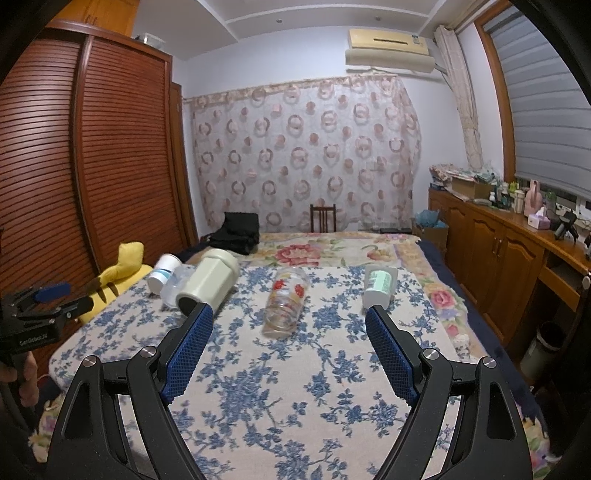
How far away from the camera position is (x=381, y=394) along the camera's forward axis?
20.4 cm

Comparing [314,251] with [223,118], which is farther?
[223,118]

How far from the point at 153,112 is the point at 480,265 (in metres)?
2.238

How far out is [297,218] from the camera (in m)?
2.211

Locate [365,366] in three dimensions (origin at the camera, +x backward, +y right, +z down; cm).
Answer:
(-25.0, 9.6, 15.4)

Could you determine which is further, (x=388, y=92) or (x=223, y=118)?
(x=223, y=118)

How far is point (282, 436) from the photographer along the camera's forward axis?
0.557 ft

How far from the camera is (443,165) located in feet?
5.599

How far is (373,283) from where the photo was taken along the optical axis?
0.349 meters

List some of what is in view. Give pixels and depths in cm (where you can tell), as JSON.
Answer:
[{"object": "cream mug", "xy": [209, 281], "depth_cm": 36.4}, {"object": "wooden cabinet", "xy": [502, 260]}, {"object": "printed glass", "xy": [286, 299]}, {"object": "white-green cup", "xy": [379, 286], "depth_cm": 33.9}]

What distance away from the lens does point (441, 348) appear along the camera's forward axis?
245 mm

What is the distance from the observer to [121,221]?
34.29 inches

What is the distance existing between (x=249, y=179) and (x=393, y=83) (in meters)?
1.718

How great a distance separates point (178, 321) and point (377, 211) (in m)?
2.023

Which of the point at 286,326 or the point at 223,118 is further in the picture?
the point at 223,118

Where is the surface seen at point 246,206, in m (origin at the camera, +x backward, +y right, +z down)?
(-2.246, -0.439, -0.387)

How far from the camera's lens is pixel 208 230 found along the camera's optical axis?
2426 millimetres

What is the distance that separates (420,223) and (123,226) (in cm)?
207.2
